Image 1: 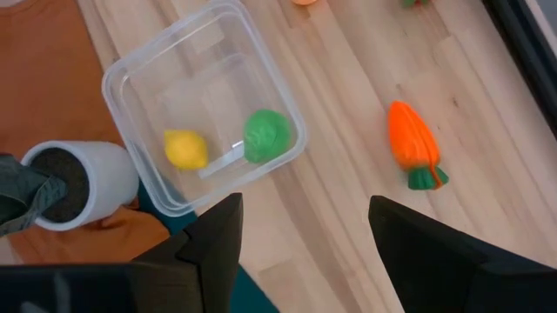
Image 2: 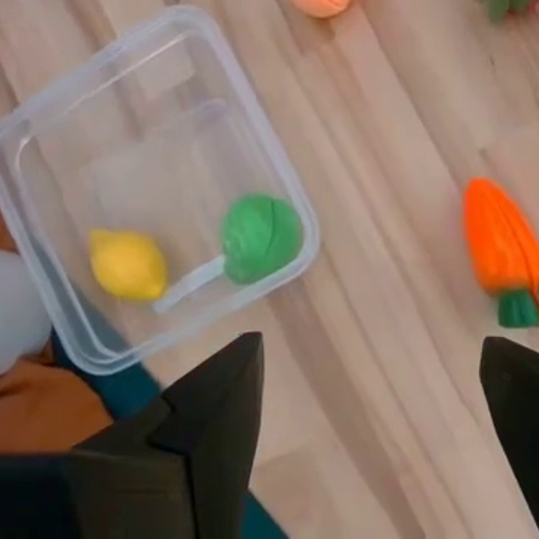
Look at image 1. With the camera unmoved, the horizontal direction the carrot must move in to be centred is left.
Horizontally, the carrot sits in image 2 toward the right.
